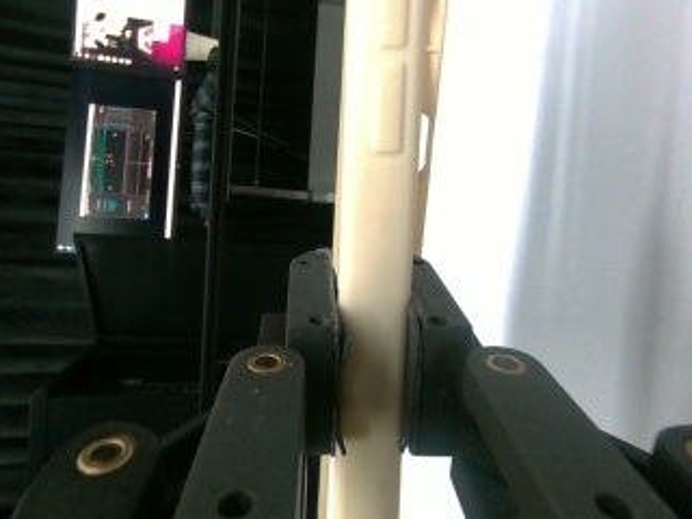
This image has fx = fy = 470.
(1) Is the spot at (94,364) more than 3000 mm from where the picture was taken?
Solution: no
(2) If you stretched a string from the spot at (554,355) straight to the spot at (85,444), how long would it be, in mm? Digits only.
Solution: 179
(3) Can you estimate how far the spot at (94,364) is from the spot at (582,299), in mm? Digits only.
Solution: 1389
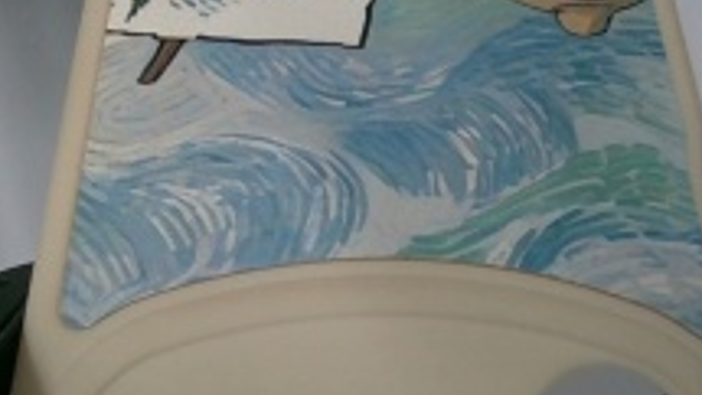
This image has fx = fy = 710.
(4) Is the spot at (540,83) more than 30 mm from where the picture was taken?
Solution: yes
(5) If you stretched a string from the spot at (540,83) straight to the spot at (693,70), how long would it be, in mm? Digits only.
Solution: 151
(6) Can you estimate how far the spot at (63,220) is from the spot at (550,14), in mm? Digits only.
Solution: 59
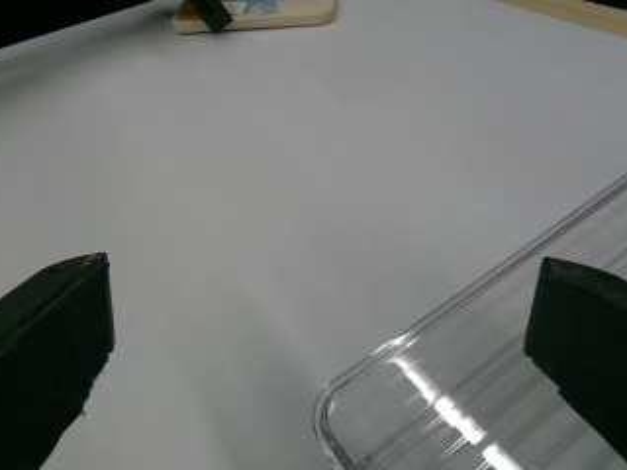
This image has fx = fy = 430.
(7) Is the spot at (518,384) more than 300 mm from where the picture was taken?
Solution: no
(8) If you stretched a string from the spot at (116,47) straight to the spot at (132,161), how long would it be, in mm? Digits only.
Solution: 215
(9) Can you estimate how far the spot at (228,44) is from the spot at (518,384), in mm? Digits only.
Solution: 374
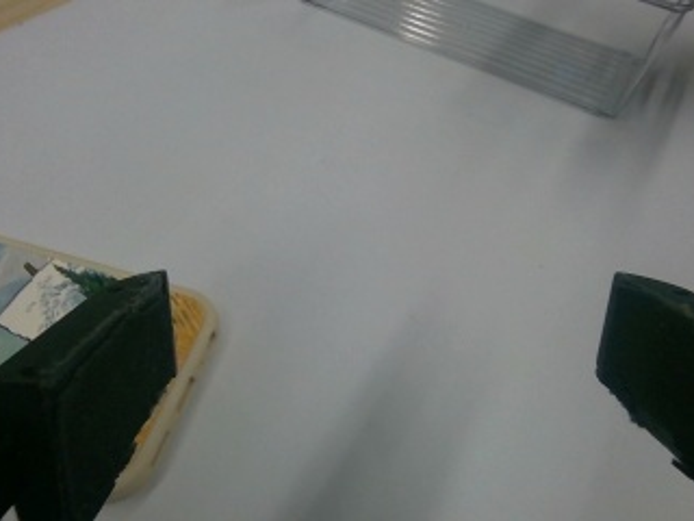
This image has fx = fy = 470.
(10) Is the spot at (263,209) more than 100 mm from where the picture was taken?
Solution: yes
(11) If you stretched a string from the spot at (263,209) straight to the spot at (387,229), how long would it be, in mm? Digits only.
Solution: 64
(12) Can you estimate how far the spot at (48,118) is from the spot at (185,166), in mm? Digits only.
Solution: 91
